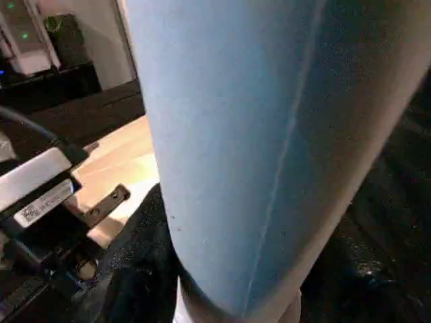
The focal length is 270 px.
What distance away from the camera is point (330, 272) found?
0.076 meters

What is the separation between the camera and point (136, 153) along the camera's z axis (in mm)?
406

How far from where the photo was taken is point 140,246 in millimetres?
69

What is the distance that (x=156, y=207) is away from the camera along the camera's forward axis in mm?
83

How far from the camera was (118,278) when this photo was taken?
6.1 cm

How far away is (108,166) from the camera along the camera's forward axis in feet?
1.241

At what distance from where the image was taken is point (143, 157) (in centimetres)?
39.7

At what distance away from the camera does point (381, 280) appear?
0.212 feet
